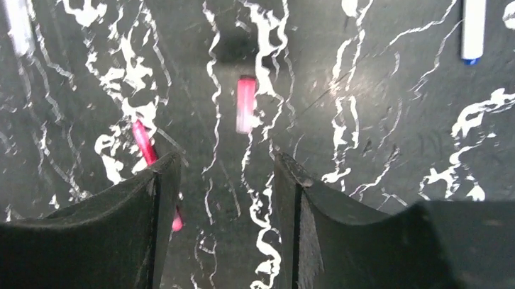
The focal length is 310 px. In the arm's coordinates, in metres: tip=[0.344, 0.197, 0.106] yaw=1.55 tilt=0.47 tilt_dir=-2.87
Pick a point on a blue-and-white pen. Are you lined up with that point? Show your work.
Blue-and-white pen: at (472, 8)
Spot straight below the gripper: (246, 98)
Error right in the image ~ 0.137 m
Error up in the image ~ 0.064 m
Image right, in the arm's axes = (cos(yaw), sin(yaw)) = (cos(1.55), sin(1.55)) = (0.021, 1.000)
Image up, in the arm's axes = (-sin(yaw), cos(yaw)) = (-1.000, 0.021)
Move = error right * image right + error up * image up = 0.137 * (0.021, 1.000) + 0.064 * (-1.000, 0.021) = (-0.061, 0.138) m
Target = tip + move = (0.344, 0.197) + (-0.061, 0.138) = (0.283, 0.335) m
Distance to move = sqrt((-0.061)**2 + 0.138**2) = 0.151 m
Lined up (within 0.02 m)? 0.151 >= 0.02, so no
